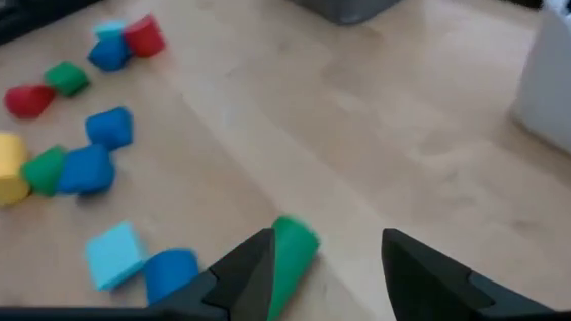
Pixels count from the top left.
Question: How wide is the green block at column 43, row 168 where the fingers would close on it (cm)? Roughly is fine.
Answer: Best guess: 3 cm.

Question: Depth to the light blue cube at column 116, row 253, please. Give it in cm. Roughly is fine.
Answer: It's 20 cm away.

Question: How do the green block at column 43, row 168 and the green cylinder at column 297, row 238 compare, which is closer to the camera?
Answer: The green cylinder is in front.

